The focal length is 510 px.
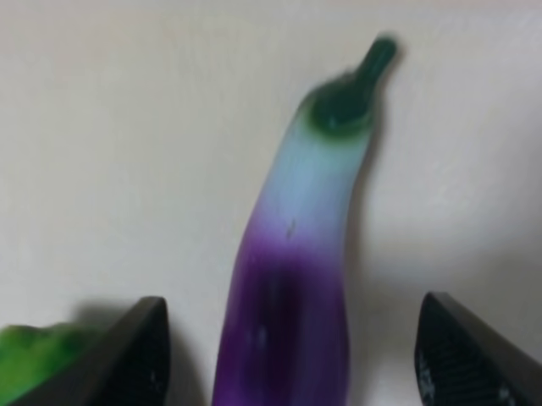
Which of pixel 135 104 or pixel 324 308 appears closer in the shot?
pixel 324 308

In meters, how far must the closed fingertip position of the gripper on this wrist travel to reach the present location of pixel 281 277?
0.028

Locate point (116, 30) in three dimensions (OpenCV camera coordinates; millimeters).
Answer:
(-56, -62, 183)

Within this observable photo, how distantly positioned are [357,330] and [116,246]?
99 mm

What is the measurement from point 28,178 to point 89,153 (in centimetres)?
2.6

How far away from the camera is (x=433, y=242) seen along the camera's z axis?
0.627 feet

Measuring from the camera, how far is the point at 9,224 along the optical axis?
20.1 centimetres

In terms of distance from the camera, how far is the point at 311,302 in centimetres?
15.1

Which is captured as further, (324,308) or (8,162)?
(8,162)

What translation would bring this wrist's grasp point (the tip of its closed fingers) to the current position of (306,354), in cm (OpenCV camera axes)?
(0.6, 1.3, 2.6)

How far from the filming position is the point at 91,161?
193 mm

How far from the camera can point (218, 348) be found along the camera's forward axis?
0.670 ft

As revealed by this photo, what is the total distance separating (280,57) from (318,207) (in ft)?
0.193

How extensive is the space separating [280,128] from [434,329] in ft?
0.317

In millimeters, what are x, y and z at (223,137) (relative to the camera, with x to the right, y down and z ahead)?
(-19, -25, 188)

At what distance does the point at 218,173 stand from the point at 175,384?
0.290 feet

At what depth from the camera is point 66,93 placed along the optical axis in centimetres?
18.8

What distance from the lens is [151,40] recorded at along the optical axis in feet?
0.599

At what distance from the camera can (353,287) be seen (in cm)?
19.6

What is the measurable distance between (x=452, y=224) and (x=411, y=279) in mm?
26

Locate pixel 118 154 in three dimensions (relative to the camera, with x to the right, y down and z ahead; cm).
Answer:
(-5.9, -1.9, 19.2)

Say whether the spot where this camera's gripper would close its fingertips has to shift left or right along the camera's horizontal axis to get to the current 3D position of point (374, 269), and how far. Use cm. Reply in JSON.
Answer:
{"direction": "right", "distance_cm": 3.4}

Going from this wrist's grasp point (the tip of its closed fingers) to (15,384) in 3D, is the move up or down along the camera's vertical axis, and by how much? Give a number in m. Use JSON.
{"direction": "down", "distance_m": 0.025}

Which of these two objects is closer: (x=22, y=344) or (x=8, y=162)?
(x=22, y=344)

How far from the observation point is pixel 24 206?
0.651ft
